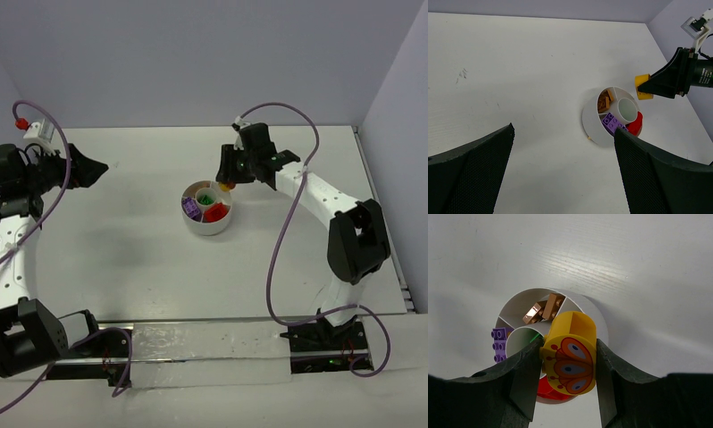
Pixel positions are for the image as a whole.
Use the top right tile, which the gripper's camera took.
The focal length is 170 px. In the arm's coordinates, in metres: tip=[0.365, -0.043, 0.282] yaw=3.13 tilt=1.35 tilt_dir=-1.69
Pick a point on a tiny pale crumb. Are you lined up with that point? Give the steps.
Tiny pale crumb: pixel (589, 138)
Going straight down, the gripper lands at: (513, 165)
Error right in the image ≈ 0.189 m
Error up in the image ≈ 0.084 m
Image right, in the arm's axes = (cos(yaw), sin(yaw)) = (cos(3.13), sin(3.13)) = (-1.000, 0.012)
Image up, in the arm's axes = (-sin(yaw), cos(yaw)) = (-0.012, -1.000)
Move = error right × image right + error up × image up = 0.189 × (-1.000, 0.012) + 0.084 × (-0.012, -1.000) = (-0.190, -0.082) m
Goal = tip + move = (0.365, -0.043) + (-0.190, -0.082) = (0.175, -0.125) m
Distance to move = √((-0.190)² + (-0.082)²) = 0.207 m
Lined up (within 0.02 m)? 0.207 ≥ 0.02, so no
